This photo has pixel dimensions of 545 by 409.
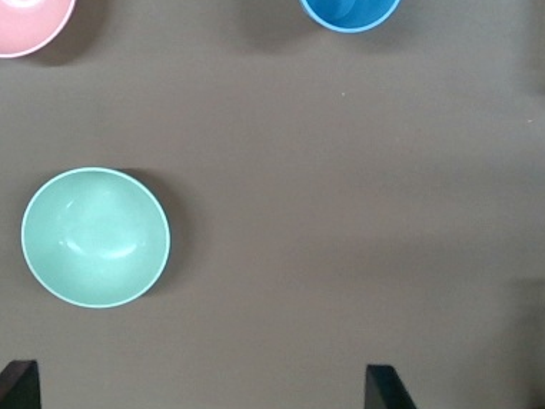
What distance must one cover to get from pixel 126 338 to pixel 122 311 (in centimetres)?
3.1

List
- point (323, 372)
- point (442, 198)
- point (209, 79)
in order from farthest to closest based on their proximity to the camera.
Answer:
point (323, 372)
point (442, 198)
point (209, 79)

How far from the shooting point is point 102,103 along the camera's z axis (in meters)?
0.520

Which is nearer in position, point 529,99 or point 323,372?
point 529,99

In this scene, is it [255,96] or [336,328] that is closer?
[255,96]

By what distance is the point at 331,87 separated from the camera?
53.1 centimetres

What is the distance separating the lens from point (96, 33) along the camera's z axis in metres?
0.502

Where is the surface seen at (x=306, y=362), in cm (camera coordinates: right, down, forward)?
(3.6, 16.9, 60.6)

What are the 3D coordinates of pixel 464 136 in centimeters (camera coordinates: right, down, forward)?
(18.9, -6.8, 55.3)

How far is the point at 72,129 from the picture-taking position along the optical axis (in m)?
0.525

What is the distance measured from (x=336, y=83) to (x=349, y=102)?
2.2cm

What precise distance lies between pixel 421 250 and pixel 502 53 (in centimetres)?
21.0

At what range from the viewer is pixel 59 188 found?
1.674 feet

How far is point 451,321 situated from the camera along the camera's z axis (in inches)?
23.83

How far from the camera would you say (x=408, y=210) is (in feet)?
1.868

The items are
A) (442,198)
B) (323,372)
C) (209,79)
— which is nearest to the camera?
(209,79)

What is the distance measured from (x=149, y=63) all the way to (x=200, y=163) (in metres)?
0.108

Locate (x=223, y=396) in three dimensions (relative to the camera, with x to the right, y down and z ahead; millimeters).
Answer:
(-54, 209, 611)

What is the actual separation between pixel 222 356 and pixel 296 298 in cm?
10.3

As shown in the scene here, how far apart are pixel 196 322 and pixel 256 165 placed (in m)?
0.180

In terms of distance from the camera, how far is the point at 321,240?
57.1 cm

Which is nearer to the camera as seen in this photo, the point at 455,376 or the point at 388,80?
the point at 388,80

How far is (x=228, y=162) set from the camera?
544 mm
